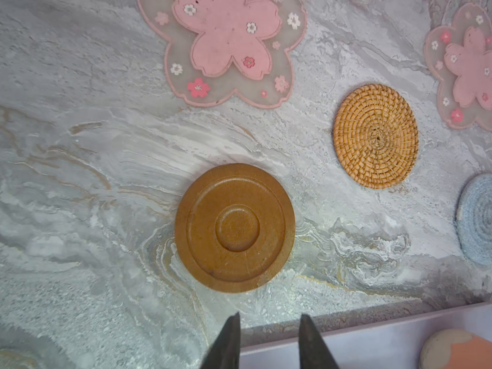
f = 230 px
Work out how far the gripper fingertips are from the woven rattan disc seen at (376, 126).
A: 5.3 centimetres
B: 11.0 centimetres
C: 23.0 centimetres
D: 47.9 centimetres
C
Check whether the end effector's approach axis comes within 5 centimetres of the wooden coaster seen at (235, 215).
A: Yes
B: No
A
How far forward until the jaws are level with the wooden coaster seen at (235, 215)?
A: 11.8 centimetres
B: 23.7 centimetres
A
